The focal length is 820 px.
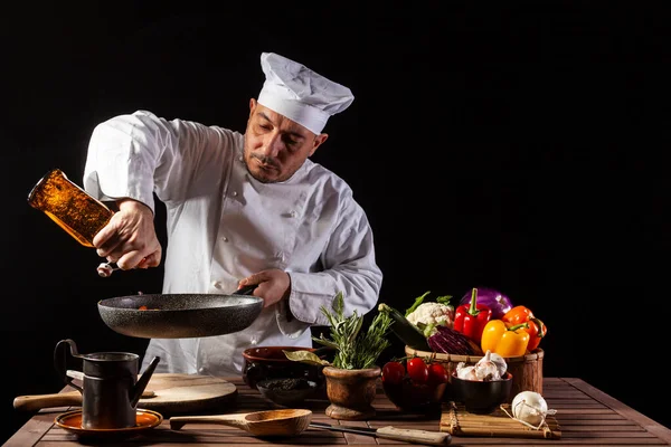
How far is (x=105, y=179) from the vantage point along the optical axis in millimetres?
2561

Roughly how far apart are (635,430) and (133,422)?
1286 mm

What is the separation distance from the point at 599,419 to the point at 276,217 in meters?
1.51

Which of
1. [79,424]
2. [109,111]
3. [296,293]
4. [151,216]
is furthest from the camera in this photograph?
[109,111]

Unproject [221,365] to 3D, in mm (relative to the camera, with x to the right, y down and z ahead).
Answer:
(-435, 547, 3145)

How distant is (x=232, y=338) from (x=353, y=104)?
1.43 meters

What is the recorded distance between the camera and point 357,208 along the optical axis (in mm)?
3521

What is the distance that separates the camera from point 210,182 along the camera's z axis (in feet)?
10.6

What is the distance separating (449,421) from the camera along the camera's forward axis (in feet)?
6.85

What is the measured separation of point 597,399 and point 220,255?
1478mm

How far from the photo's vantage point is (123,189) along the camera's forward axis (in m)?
2.48

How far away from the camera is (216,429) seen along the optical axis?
6.79 ft

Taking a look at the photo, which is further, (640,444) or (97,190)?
(97,190)

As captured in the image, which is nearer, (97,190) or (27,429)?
(27,429)

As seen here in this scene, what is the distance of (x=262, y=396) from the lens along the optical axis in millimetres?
2398

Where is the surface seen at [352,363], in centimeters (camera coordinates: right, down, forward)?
(5, 38, 222)

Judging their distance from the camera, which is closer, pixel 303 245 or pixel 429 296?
pixel 303 245

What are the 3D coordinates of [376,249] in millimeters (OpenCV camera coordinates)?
(205, 132, 4109)

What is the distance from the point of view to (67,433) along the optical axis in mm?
1999

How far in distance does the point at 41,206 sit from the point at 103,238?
0.64ft

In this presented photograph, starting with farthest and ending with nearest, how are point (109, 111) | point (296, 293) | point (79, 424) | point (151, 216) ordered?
1. point (109, 111)
2. point (296, 293)
3. point (151, 216)
4. point (79, 424)

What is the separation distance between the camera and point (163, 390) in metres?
2.24

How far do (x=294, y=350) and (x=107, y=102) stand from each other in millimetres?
1835
